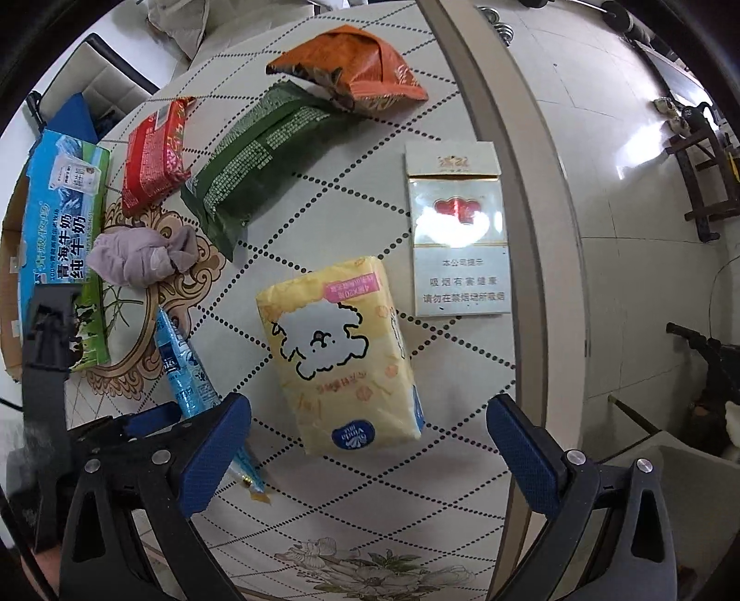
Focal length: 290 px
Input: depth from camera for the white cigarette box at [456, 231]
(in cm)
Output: 14.6
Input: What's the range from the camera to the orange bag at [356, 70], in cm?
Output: 11.4
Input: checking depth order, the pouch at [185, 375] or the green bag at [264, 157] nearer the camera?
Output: green bag
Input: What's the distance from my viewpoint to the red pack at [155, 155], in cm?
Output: 16.8
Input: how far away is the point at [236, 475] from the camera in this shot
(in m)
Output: 0.182
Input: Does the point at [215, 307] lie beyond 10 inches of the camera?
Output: no
